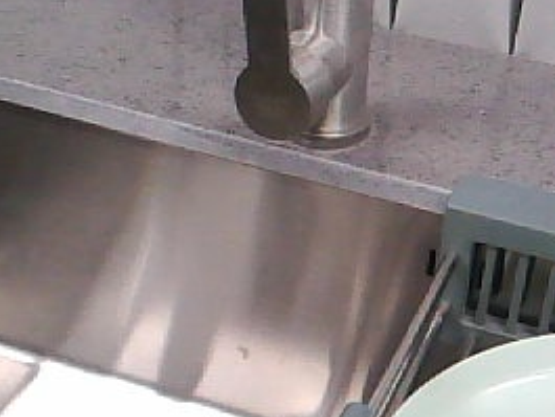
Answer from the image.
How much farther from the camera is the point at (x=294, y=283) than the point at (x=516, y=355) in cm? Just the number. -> 10.5
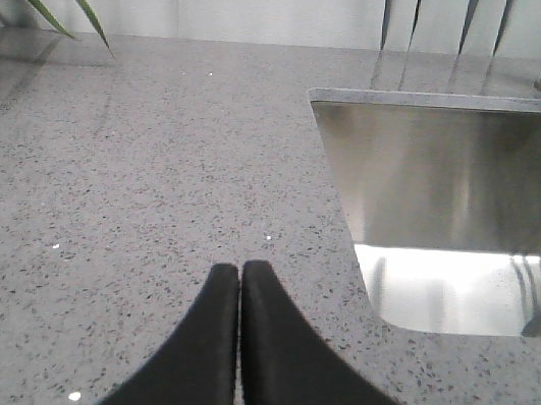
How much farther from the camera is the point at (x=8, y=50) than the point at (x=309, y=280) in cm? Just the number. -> 30.5
